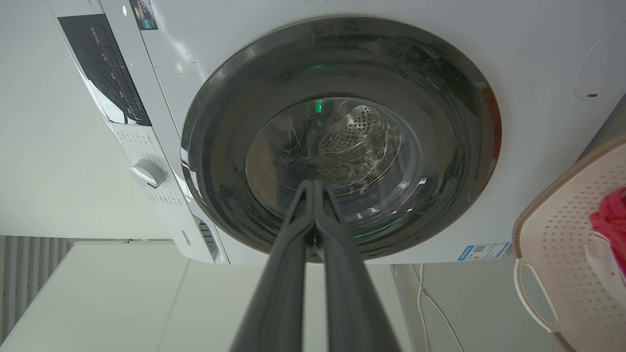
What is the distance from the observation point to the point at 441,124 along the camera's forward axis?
1.114ft

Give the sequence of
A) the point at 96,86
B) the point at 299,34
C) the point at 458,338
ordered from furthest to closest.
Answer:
the point at 458,338 > the point at 96,86 > the point at 299,34

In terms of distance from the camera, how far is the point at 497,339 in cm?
66.6

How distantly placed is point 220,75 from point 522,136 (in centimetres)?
48.6

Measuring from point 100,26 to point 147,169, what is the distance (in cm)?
23.6

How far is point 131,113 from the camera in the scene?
0.399 m

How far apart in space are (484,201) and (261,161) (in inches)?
17.88

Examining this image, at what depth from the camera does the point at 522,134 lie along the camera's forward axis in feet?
1.295

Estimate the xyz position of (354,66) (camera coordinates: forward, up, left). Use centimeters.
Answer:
(28.1, 12.5, -5.2)

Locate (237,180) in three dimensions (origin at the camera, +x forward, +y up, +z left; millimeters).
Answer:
(409, -11, 123)

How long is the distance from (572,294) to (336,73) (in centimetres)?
54.5

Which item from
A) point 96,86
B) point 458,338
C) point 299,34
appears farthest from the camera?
point 458,338

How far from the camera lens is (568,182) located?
335mm

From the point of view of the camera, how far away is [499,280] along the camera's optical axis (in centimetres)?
65.8

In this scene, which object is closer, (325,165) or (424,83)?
(424,83)

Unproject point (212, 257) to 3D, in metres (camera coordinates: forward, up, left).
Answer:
(0.600, -0.210, 0.243)

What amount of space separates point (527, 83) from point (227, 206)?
51.6cm

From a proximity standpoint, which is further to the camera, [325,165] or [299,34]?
[325,165]

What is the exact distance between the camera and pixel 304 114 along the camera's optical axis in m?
0.367

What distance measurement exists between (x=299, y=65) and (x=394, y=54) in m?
0.112

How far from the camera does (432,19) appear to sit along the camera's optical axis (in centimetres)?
28.9

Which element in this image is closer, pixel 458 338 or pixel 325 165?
pixel 325 165

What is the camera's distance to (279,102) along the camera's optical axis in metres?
0.312
